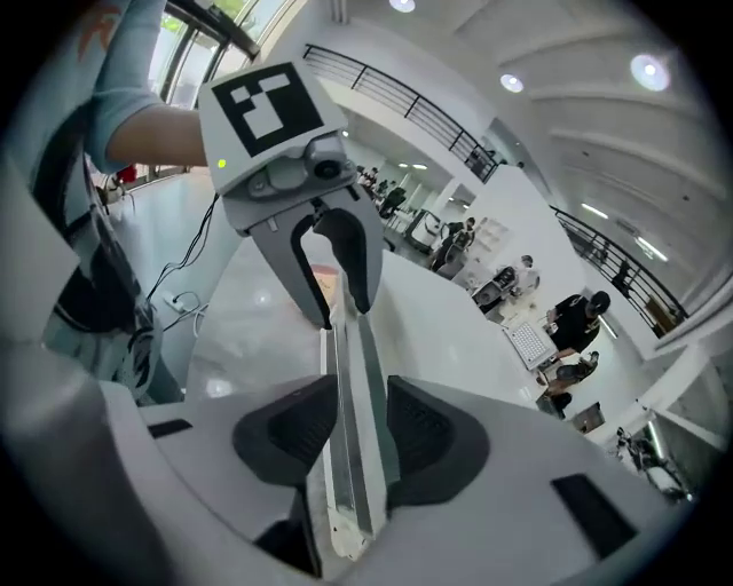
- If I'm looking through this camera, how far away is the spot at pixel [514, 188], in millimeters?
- 2982 mm
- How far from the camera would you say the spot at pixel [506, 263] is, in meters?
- 2.949 m
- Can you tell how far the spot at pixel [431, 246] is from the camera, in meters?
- 4.655 m
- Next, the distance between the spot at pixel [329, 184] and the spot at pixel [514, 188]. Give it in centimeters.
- 516.7 cm
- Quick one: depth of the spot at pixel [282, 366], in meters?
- 0.308 m
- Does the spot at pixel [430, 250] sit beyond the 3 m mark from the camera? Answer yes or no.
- yes
